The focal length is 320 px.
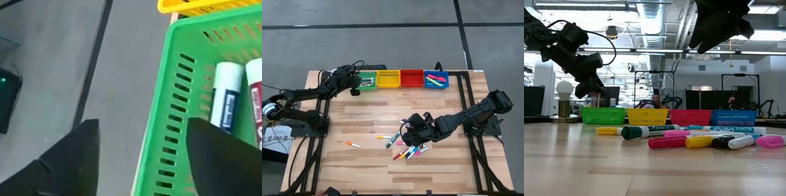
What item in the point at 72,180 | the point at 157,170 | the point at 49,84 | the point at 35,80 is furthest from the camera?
the point at 35,80

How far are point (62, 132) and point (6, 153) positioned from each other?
2.362 feet

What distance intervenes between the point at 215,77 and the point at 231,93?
0.017 metres

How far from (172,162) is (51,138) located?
1895mm

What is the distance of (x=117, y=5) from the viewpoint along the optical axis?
1.930 m

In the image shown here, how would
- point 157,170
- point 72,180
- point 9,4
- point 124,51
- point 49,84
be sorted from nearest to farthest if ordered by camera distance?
point 72,180 → point 157,170 → point 124,51 → point 49,84 → point 9,4

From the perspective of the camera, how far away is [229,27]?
0.193 metres

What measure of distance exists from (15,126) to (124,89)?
1171mm

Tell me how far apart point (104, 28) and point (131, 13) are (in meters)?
0.226

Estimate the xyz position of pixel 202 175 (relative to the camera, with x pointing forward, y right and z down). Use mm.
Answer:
(94, 20, 22)

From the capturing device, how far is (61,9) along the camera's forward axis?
246.5 centimetres

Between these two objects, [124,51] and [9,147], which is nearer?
[124,51]

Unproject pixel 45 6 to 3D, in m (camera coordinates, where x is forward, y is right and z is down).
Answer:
(2.714, -0.741, -0.793)

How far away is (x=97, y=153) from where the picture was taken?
95 millimetres

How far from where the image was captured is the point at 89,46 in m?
2.013

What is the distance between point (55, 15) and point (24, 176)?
2.600m

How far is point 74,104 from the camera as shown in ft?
6.369

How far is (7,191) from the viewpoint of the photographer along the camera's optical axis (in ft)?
0.194

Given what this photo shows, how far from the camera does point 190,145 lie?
0.105m

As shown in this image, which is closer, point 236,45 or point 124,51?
point 236,45

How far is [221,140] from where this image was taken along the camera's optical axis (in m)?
0.088

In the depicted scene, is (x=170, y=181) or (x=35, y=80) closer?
(x=170, y=181)

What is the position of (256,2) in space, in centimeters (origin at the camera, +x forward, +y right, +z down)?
(18.1, 7.0, -5.4)
